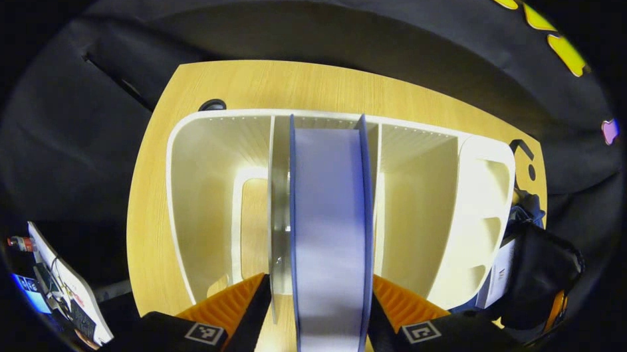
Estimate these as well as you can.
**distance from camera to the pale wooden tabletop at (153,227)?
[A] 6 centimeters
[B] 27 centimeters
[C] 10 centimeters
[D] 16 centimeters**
B

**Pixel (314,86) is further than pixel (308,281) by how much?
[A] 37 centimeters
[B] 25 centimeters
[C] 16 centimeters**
B

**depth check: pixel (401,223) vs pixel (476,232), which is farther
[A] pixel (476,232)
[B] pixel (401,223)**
B

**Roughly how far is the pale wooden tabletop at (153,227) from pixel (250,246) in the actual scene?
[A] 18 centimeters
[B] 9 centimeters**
A

